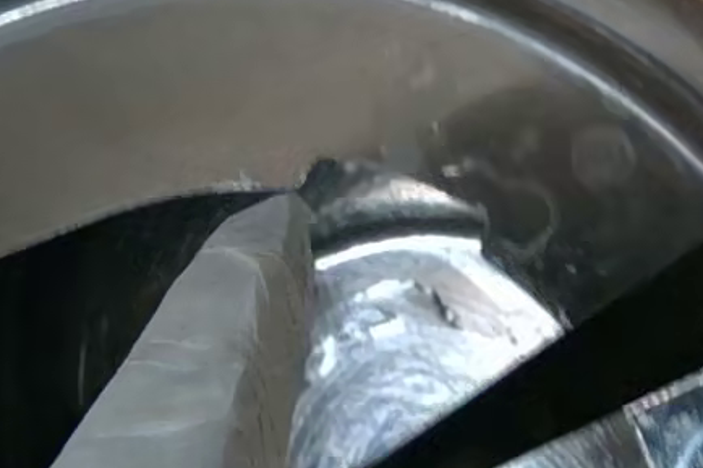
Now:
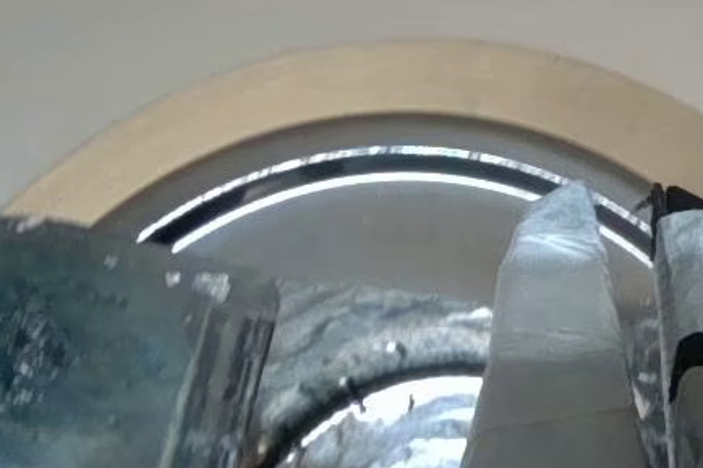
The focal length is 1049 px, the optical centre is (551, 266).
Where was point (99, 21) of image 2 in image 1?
out of view
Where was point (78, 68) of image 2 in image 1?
out of view
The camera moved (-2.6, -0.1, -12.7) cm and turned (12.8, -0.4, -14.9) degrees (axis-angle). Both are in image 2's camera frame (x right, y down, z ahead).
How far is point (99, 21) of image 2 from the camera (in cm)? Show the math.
In image 1: out of view, so can't triangulate
Depth ≈ 31.7 cm
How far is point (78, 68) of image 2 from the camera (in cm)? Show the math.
In image 1: out of view, so can't triangulate
Depth ≈ 31.2 cm
